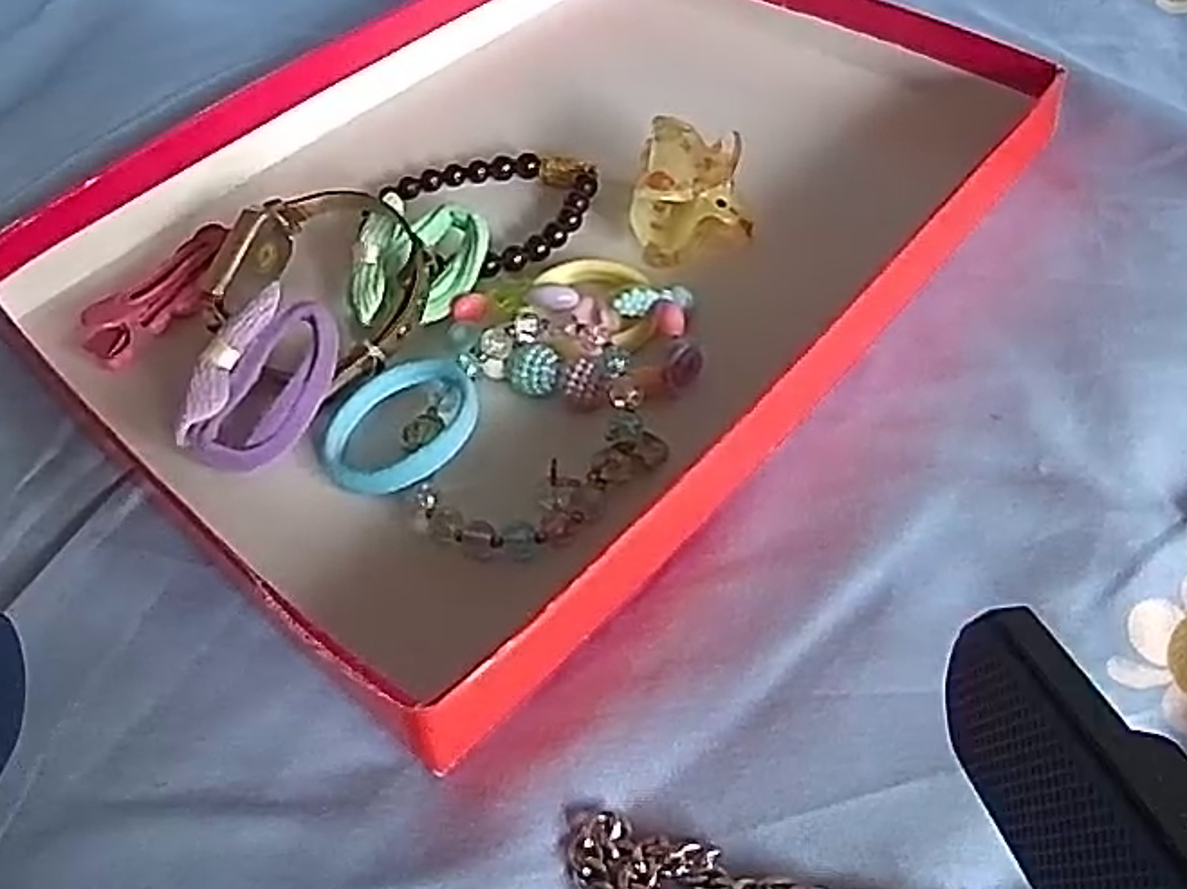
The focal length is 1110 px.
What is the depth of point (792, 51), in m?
0.386
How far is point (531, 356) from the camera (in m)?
0.274
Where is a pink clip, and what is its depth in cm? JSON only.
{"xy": [168, 293], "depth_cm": 31.1}
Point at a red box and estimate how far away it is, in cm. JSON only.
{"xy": [881, 121], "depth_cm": 34.7}
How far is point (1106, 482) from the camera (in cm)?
22.6
